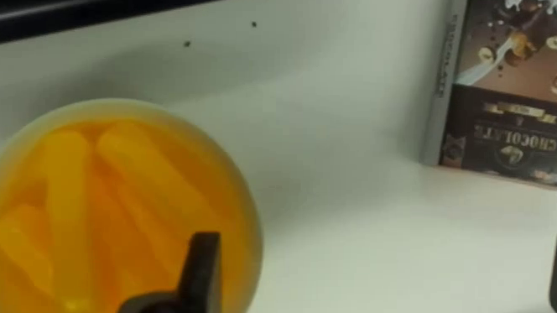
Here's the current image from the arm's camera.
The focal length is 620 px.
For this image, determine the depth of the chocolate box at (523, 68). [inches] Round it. The depth is 8in.
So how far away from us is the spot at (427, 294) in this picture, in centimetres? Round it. Roughly 23cm from the viewpoint.
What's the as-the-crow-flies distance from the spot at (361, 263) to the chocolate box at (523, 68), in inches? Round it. 3in or so.
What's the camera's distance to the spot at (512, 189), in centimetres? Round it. It's 23cm away.
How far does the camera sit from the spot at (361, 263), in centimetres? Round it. About 22cm.
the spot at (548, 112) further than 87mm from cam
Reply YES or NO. YES
